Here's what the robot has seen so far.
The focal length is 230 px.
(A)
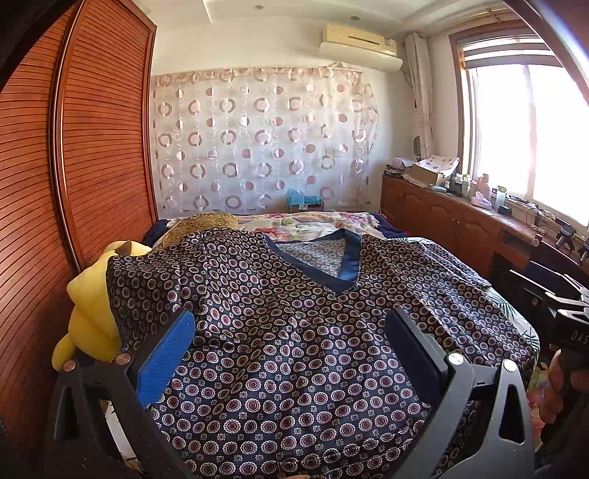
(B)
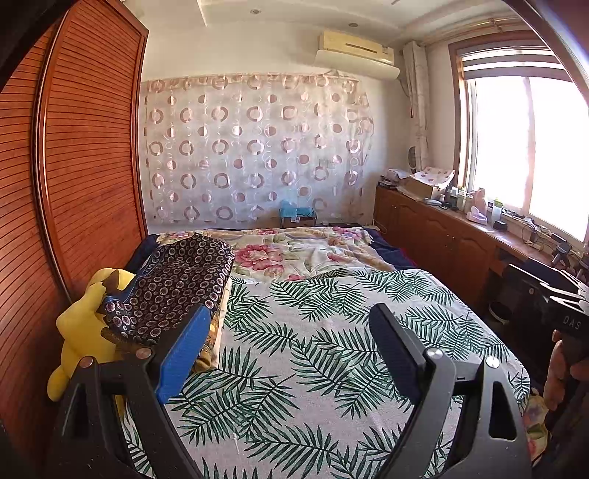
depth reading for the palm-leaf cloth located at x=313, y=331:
14 inches
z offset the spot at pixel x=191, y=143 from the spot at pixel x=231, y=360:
55 inches
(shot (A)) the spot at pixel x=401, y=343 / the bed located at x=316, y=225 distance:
49 inches
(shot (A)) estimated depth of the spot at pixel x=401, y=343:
3 inches
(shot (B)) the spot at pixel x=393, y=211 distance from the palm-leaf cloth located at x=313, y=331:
73 inches
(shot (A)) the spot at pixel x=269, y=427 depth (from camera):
6 inches
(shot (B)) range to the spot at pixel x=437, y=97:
55 inches
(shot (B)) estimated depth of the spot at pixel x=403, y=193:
70 inches
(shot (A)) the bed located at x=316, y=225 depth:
51 inches
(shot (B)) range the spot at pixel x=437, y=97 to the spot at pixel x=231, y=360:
95 inches
